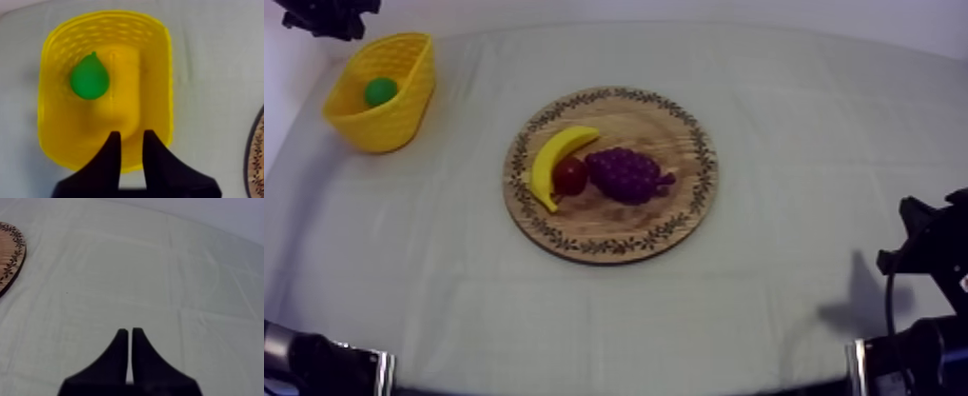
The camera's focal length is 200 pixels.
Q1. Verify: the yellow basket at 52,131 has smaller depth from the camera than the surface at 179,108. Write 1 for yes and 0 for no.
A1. 1

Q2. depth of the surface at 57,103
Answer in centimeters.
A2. I'd say 32.2 cm.

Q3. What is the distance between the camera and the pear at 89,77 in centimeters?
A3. 31.8 cm from the camera.

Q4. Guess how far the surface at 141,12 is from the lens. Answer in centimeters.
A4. It's about 38.8 cm away.

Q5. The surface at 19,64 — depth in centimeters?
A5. 40.0 cm from the camera.

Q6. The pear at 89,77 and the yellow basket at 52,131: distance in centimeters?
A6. About 10.5 cm apart.

